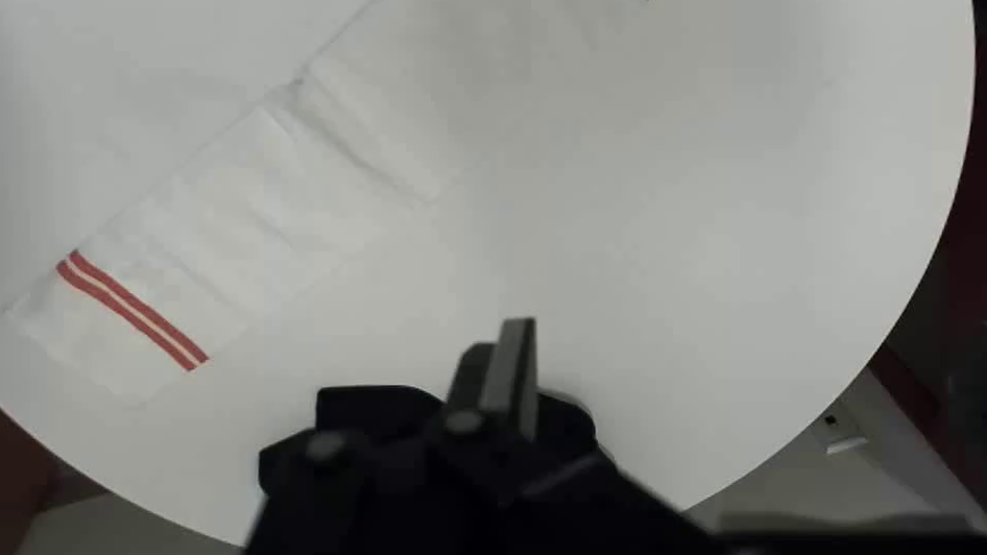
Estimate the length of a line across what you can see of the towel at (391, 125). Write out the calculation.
Physical span ≈ 14.2 cm
Edge pixels: (324, 48), (446, 187)
Span in the image = sqrt((446 - 324)^2 + (187 - 48)^2) = 185 px
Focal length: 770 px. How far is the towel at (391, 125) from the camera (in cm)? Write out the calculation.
Depth = focal length * physical span / span in the image = 770 * 14.2 / 185 = 59.1 cm
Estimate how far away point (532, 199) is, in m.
0.663
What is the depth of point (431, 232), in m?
0.662
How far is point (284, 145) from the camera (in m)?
0.602
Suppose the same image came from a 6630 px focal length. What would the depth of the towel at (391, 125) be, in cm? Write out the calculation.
Depth = focal length * physical span / span in the image = 6630 * 14.2 / 185 = 508.9 cm
